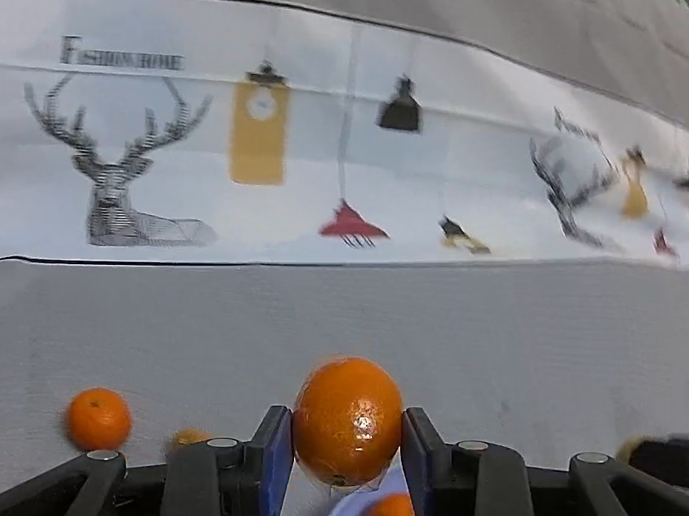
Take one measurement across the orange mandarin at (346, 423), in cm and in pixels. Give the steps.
True span ≈ 3.8 cm
Endpoints: (342, 488), (351, 357)
Span in the image = √((351 − 342)² + (488 − 357)²) = 131 px
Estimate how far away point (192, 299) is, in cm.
43.2
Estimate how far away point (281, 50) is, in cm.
54.7
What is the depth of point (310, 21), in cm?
54.6
